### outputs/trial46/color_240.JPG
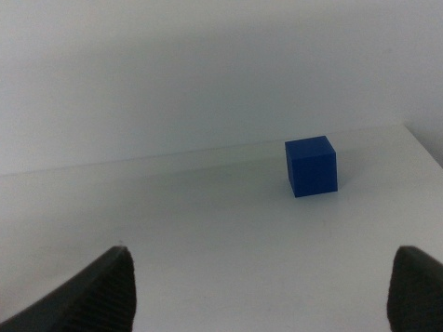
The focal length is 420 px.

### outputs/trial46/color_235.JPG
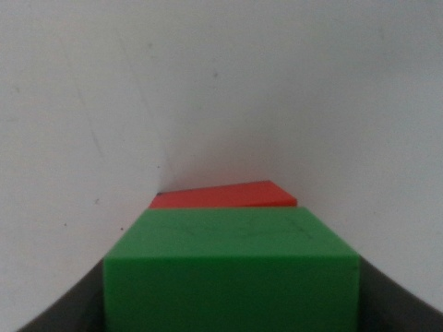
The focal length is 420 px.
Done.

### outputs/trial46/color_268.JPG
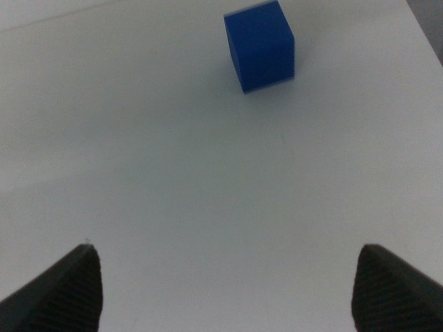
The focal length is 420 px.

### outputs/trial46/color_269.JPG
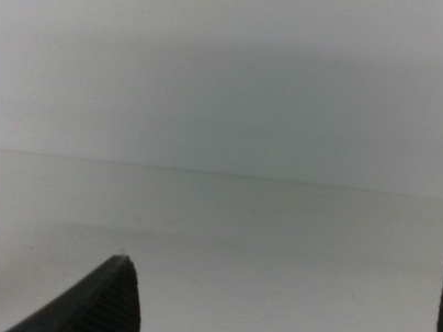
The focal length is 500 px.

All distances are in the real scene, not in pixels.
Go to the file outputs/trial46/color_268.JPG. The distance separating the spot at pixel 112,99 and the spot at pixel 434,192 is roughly 310 millimetres.
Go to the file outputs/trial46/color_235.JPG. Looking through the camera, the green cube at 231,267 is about 99 millimetres away.
